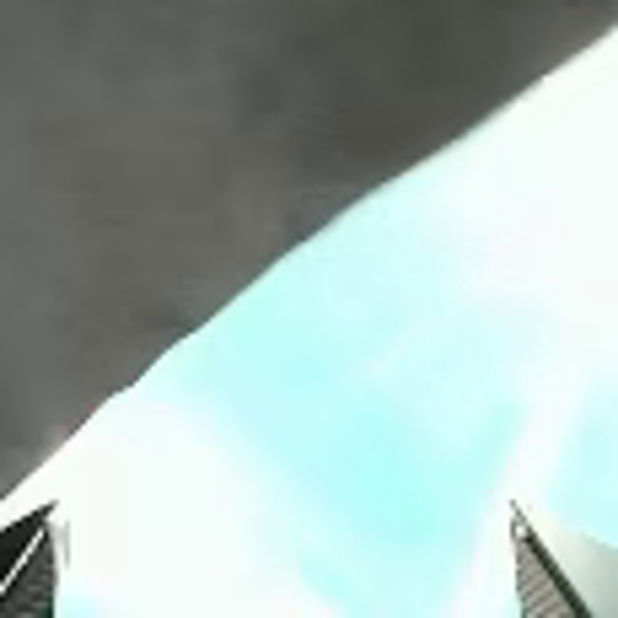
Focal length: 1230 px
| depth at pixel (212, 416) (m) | 0.217 |
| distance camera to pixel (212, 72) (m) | 0.179 |
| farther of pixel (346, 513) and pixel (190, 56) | pixel (346, 513) |
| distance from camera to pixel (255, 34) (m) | 0.173 |
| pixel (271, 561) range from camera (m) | 0.234 |
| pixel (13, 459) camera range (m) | 0.240 |
